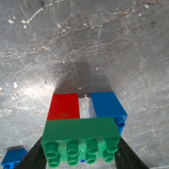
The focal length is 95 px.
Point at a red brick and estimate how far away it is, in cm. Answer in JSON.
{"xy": [63, 106], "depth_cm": 10.4}
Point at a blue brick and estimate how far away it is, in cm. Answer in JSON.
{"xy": [108, 105], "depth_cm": 10.7}
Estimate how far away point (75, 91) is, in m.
0.118
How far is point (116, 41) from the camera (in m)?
0.094
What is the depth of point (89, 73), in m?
0.108
